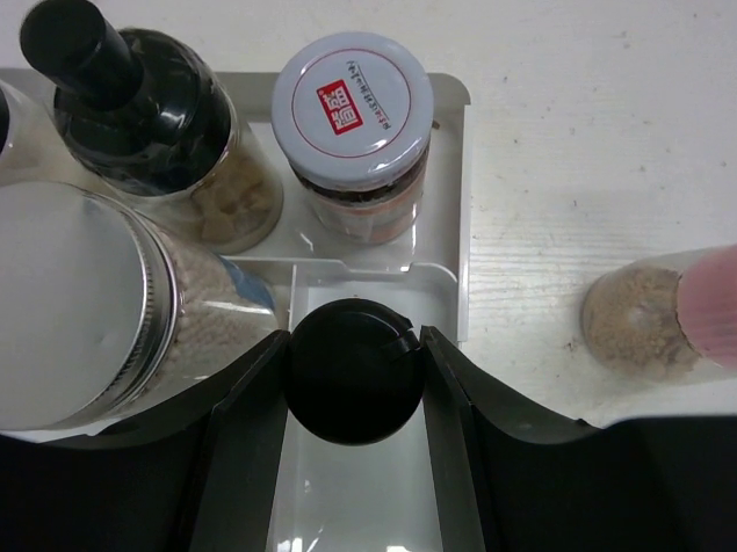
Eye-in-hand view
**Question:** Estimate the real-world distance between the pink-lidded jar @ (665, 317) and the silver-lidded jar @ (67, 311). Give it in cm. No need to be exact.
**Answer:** 20 cm

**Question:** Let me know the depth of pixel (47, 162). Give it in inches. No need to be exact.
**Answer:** 8 in

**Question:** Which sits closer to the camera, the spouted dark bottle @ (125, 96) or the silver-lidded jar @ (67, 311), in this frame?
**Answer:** The silver-lidded jar

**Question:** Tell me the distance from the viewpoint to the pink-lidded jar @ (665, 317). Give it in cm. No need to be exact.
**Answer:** 18 cm

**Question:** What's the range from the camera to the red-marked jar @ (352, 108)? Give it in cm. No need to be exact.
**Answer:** 17 cm

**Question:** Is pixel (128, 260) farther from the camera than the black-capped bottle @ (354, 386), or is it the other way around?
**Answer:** The black-capped bottle @ (354, 386)

